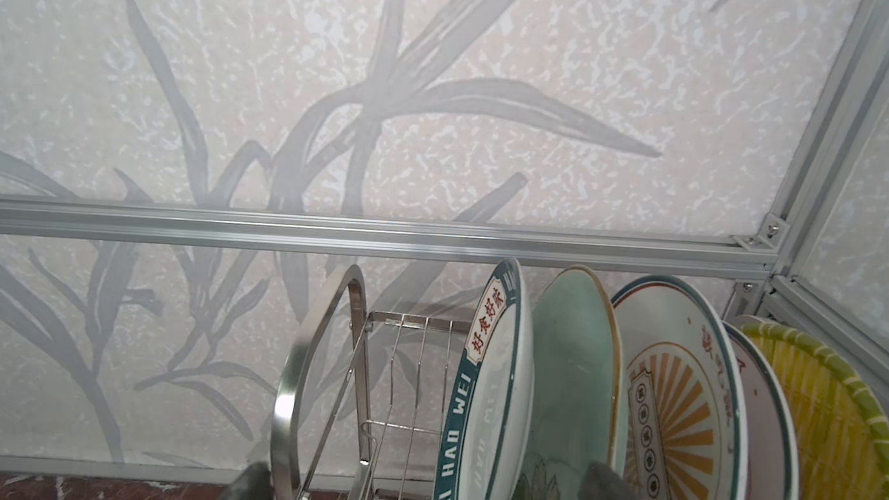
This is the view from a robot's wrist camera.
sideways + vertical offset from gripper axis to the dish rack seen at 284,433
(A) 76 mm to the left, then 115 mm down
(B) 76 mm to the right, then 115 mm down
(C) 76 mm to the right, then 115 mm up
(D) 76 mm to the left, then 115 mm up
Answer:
(A) 76 mm to the left, then 115 mm down
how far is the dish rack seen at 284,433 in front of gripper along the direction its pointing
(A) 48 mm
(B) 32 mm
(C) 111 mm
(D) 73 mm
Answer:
(C) 111 mm
